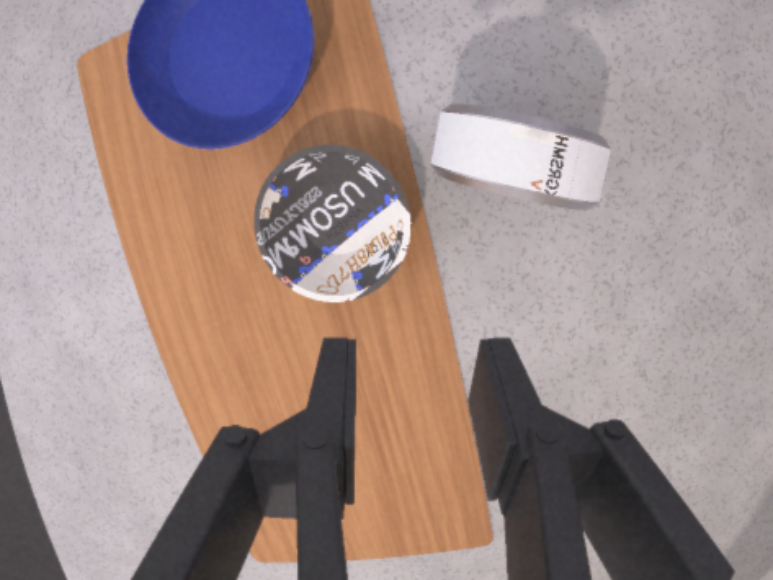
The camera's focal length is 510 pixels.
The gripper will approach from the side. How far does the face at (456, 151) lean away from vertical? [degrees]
40
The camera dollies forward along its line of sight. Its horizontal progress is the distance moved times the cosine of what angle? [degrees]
71
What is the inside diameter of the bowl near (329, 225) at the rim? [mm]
79
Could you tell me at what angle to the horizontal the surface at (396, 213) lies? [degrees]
50
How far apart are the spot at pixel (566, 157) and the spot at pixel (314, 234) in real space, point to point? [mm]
154
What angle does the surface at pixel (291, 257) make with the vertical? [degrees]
42
